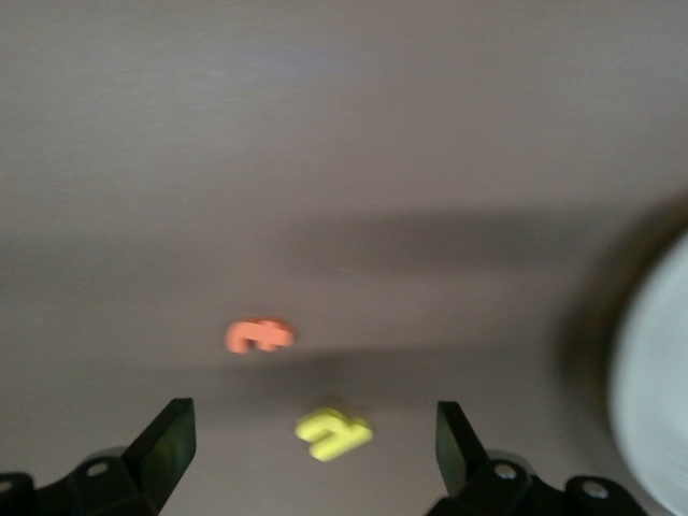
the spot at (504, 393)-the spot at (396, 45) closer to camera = spot at (396, 45)
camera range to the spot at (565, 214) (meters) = 0.201
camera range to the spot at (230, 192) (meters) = 0.203
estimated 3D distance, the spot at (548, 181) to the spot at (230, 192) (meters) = 0.154
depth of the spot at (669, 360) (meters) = 0.212
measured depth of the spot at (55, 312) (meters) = 0.218
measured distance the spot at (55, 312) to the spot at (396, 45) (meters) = 0.218
